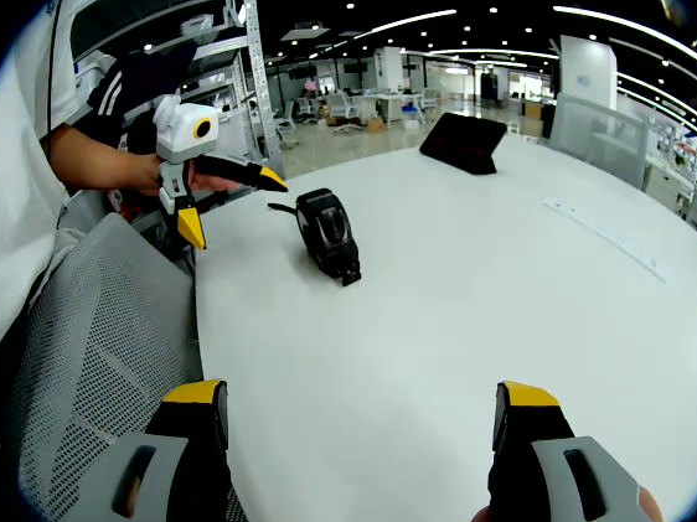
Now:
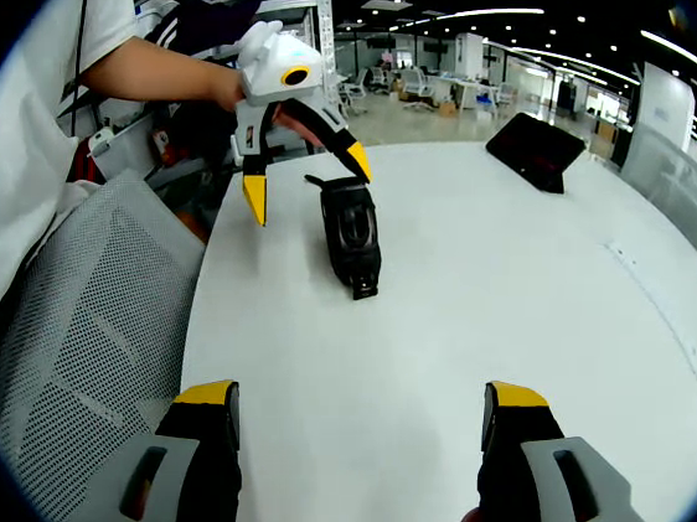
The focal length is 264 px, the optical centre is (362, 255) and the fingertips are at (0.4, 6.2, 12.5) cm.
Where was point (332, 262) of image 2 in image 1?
[317, 261]
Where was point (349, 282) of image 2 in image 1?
[336, 273]
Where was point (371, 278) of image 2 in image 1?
[353, 266]
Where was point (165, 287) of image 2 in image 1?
[167, 316]
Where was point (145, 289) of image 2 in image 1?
[148, 321]
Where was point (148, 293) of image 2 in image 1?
[153, 322]
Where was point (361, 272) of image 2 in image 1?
[344, 263]
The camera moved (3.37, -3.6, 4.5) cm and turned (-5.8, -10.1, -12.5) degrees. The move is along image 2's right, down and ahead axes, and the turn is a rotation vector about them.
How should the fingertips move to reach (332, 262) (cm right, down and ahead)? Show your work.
Same point in image 1: (317, 261)
Lens distortion: small
With the camera's turn undone = (317, 261) rotated by (5.8, 10.1, 12.5) degrees = (366, 230)
Disparity in x = 366 - 332 = 34 px
Pixels from centre = 366 - 362 = 4 px
Depth = (focal length · move right - pixels from centre · move ahead) / disparity = (264 · 3.37 - 4 · 4.5) / 34 = (889.68 - 18) / 34 = 871.68 / 34 = 25.6 cm
Right of the camera = (x - centre x) · depth / focal length = (332 - 362) · 25.6 / 264 = -2.9 cm
Down from the camera = (y - centre y) · depth / focal length = (262 - 255) · 25.6 / 264 = 0.7 cm
Offset = (right, down, depth) - fingertips = (-2.9, 0.7, 25.6) - (0.4, 6.2, 12.5) = (-3.3, -5.5, 13.1) cm
Between the fingers? no
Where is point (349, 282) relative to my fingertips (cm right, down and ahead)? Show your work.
Same point in image 1: (336, 273)
Lens distortion: small
With the camera's turn undone = (336, 273) rotated by (5.8, 10.1, 12.5) degrees = (382, 245)
Disparity in y = 245 - 282 = -37 px
Pixels from centre = 245 - 255 = -10 px
Depth = (focal length · move down - pixels from centre · move ahead) / disparity = (264 · (-3.6) - (-10) · 4.5) / (-37) = (-950.4 - (-45)) / (-37) = -905.4 / (-37) = 24.5 cm
Right of the camera = (x - centre x) · depth / focal length = (349 - 362) · 24.5 / 264 = -1.2 cm
Down from the camera = (y - centre y) · depth / focal length = (282 - 255) · 24.5 / 264 = 2.5 cm
Offset = (right, down, depth) - fingertips = (-1.2, 2.5, 24.5) - (0.4, 6.2, 12.5) = (-1.6, -3.7, 12.0) cm
Between the fingers? no
